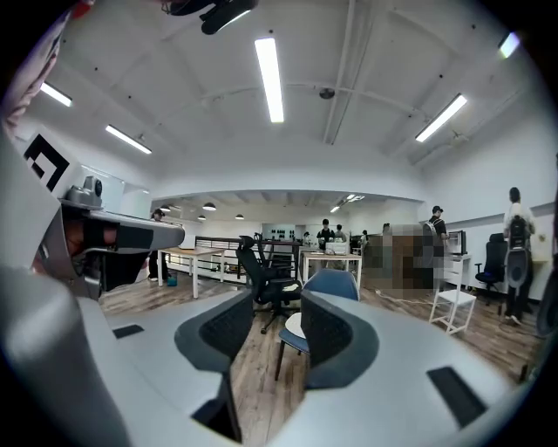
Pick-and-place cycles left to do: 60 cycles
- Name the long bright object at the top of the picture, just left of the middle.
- It is a long rectangular ceiling light that is switched on.
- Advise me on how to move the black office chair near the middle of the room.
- Hold it by the backrest and roll it slowly across the floor, keeping clear of the nearby table and the blue chair.
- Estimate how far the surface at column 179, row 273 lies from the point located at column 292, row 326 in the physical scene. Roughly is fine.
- 3.2 metres
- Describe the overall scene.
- This is a wide fisheye view of a bright, open workspace with white walls, a wood-look floor and strip lights on the ceiling. Desks and chairs are spread around the room, and several people are standing in the background. Grey gripper parts fill the foreground, and a patch on the right side is pixelated.
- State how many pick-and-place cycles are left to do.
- There are 60 cycles left to do.
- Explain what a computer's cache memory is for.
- Cache memory keeps frequently used data close to the processor so it can be reached faster than from main memory.
